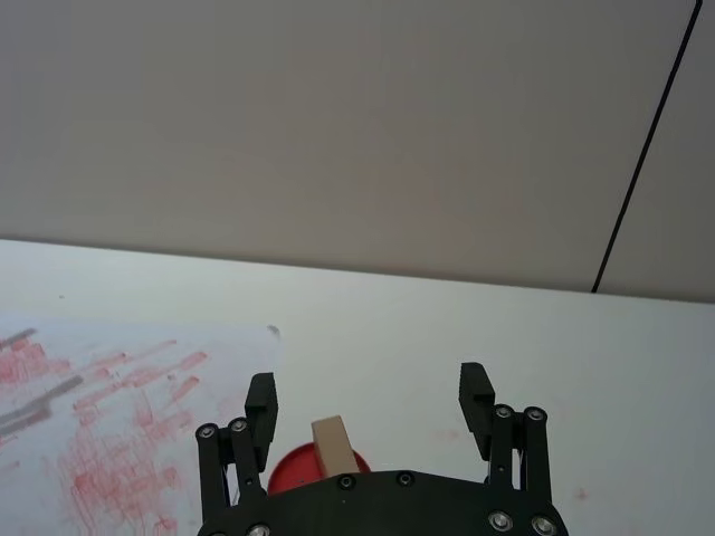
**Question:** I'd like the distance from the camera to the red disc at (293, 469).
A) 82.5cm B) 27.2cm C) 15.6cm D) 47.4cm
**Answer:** B

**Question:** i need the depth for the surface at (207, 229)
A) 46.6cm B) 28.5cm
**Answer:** A

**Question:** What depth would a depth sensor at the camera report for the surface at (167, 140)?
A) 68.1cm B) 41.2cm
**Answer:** B

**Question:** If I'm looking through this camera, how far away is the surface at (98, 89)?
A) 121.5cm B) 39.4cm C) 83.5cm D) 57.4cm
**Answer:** B

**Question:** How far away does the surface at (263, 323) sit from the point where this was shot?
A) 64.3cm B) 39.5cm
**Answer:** B

